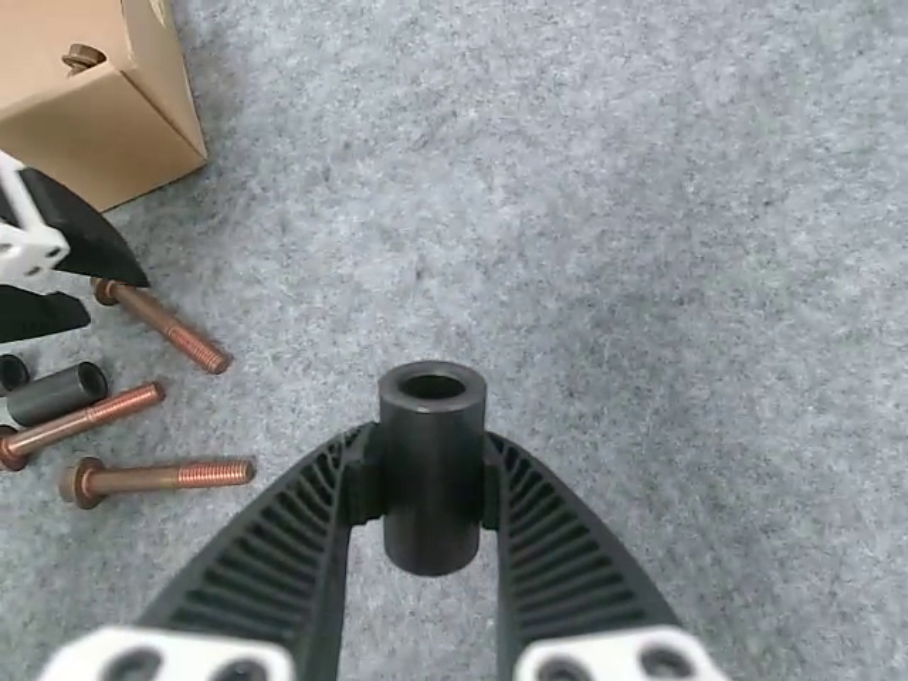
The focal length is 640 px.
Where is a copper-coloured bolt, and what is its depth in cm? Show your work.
Position in the image: (87, 483)
Opposite edges: (60, 483), (247, 483)
Size in the image = 247 - 60 = 187 px
True size ≈ 7.4 cm
Distance = focal length × true size / size in the image = 640 × 7.4 / 187 = 25.3 cm
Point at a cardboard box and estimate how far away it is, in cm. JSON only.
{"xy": [111, 131], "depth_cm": 27.3}
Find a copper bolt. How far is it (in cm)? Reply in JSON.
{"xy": [136, 301], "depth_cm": 28.2}
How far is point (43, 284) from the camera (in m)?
0.306
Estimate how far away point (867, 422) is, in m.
0.226
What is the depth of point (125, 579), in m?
0.251
